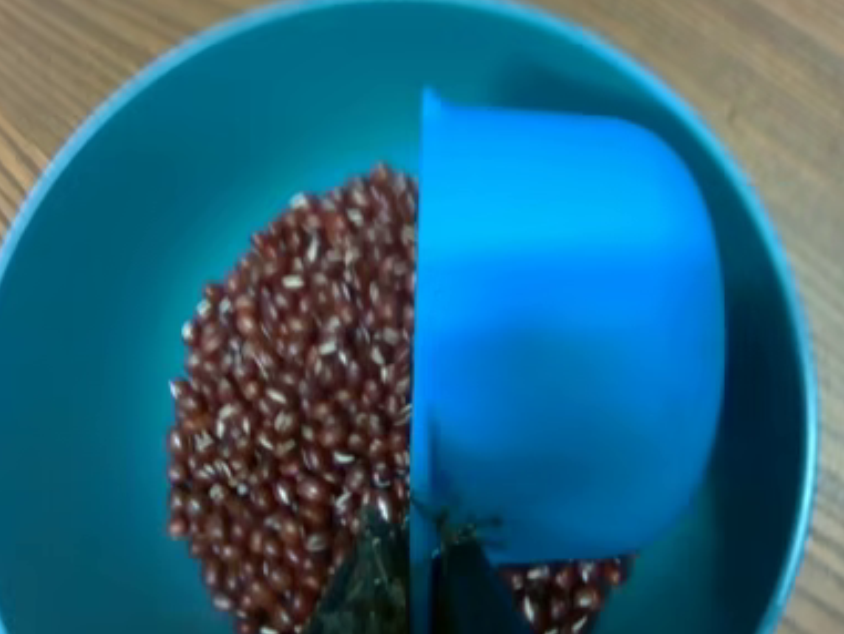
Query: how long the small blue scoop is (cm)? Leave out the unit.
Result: 7
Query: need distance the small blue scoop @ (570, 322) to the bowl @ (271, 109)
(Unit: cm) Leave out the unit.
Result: 11
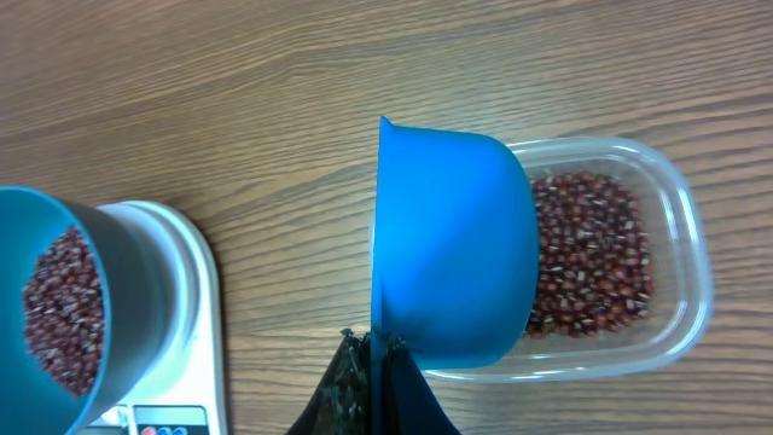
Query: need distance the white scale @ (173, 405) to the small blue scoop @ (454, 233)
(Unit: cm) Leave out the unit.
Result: 31
